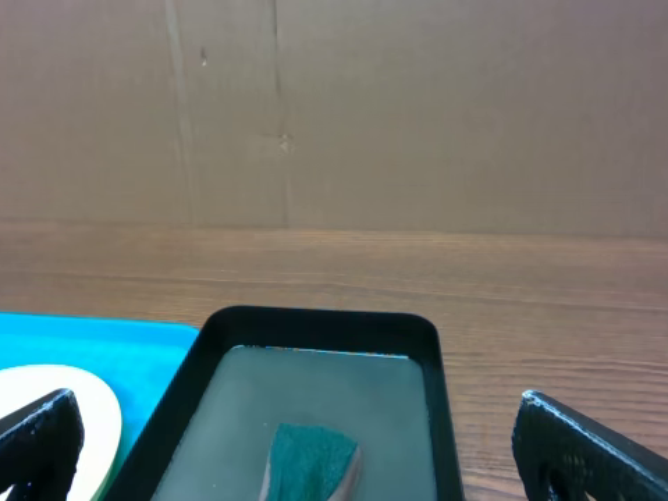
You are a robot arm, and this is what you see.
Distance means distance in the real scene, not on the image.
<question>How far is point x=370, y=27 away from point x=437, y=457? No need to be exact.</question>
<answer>around 46 cm</answer>
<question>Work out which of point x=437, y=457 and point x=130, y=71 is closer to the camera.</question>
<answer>point x=437, y=457</answer>
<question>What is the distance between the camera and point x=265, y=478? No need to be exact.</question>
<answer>around 26 cm</answer>
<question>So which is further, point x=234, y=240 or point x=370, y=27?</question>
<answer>point x=234, y=240</answer>
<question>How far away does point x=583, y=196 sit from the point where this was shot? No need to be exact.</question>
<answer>around 59 cm</answer>
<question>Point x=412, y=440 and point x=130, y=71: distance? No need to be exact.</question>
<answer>around 56 cm</answer>
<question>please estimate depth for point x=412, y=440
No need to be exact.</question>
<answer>around 31 cm</answer>
